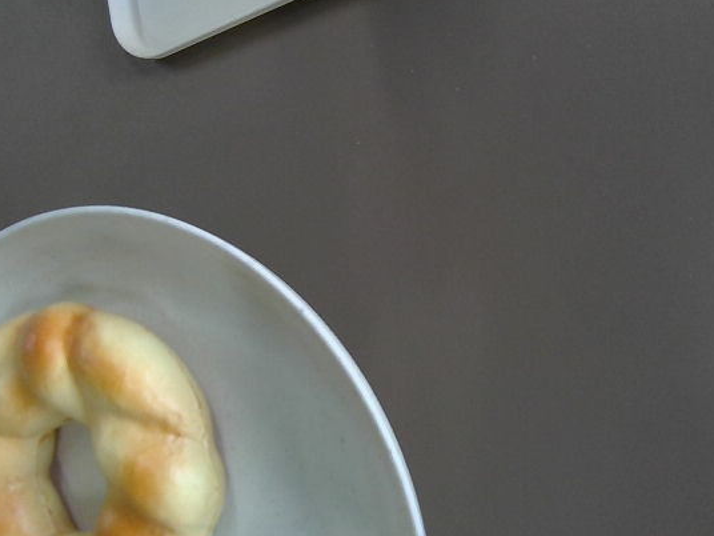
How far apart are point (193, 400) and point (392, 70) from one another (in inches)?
9.17

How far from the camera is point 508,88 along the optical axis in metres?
0.32

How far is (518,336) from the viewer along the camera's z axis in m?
0.32

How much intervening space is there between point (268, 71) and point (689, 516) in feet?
1.08

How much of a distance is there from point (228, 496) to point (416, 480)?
0.18 metres

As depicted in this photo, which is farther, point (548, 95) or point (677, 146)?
point (548, 95)

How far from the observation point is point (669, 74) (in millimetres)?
286

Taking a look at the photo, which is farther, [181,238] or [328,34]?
[328,34]

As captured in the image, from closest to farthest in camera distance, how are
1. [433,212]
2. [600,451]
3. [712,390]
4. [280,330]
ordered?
[280,330], [712,390], [600,451], [433,212]

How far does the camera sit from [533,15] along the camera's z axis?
0.31 m

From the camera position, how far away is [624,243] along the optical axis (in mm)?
295

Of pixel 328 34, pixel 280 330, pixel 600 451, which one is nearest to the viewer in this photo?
pixel 280 330

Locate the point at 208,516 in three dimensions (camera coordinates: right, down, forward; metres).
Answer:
(-0.041, 0.069, 0.173)

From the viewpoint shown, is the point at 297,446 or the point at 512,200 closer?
the point at 297,446

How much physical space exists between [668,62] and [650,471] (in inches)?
7.67

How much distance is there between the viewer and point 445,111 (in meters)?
0.33

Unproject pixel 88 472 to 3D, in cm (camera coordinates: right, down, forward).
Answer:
(-8.3, 6.3, 19.4)

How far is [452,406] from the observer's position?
1.091 ft

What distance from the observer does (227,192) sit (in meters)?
0.39

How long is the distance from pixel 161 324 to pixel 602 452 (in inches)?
8.90

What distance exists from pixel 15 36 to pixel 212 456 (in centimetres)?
43.1

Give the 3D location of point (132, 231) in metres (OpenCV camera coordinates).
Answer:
(-0.063, -0.010, 0.175)

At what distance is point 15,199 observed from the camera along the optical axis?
0.47 meters
